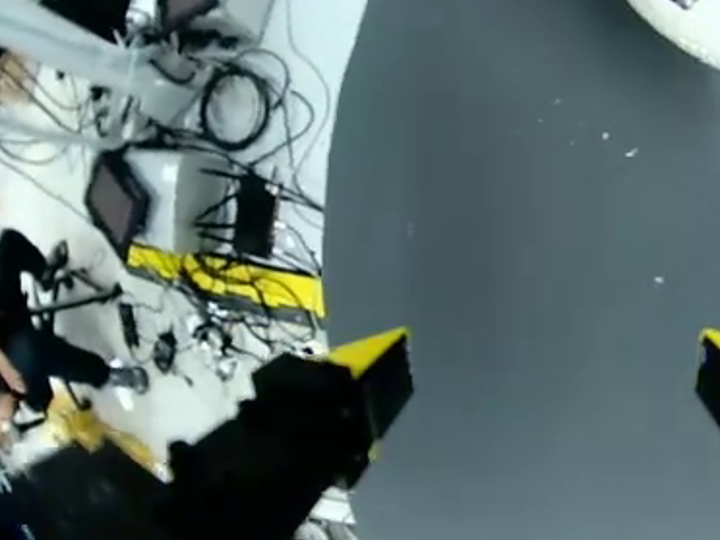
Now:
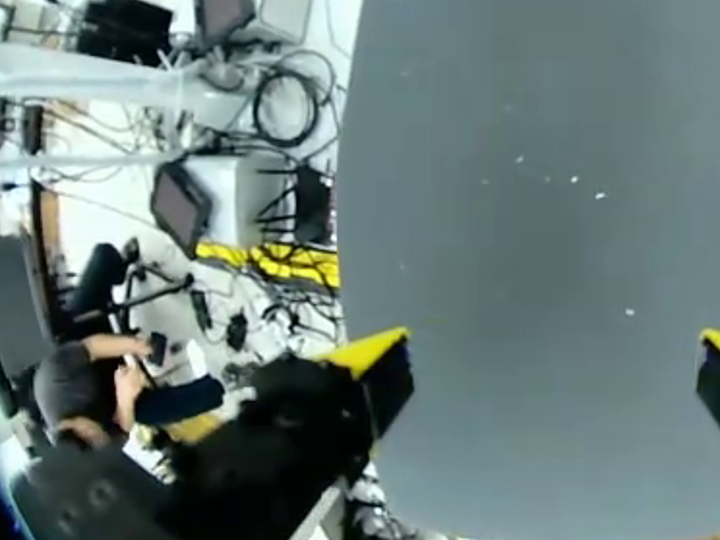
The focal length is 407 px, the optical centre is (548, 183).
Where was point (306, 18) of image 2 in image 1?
[266, 17]
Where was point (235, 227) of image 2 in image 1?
[172, 228]
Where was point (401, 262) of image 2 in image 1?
[399, 228]
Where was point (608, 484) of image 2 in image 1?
[620, 488]
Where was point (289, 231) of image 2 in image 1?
[227, 241]
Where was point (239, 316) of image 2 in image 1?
[168, 333]
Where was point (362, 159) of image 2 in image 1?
[364, 111]
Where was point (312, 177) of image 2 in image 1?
[256, 183]
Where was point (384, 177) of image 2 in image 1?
[388, 131]
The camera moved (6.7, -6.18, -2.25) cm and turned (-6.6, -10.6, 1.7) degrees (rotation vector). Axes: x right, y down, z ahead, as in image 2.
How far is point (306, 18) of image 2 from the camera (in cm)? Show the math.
In image 1: (266, 17)
Lens distortion: too large to triangulate
Depth ≈ 92.5 cm
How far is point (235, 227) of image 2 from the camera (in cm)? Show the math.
In image 1: (172, 228)
Lens distortion: too large to triangulate
Depth ≈ 76.1 cm
